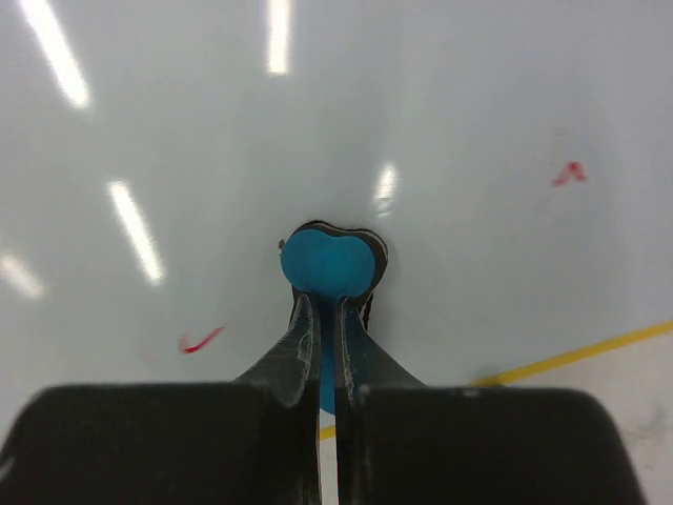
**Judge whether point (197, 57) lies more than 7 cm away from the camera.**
yes

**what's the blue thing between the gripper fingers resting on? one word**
whiteboard

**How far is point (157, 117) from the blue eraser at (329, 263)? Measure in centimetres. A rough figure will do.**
about 8 cm

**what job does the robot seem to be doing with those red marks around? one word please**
erasing

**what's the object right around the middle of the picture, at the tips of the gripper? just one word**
eraser

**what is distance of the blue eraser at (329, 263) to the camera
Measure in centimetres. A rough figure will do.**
about 14 cm

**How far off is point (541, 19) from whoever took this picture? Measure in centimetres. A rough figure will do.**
about 14 cm

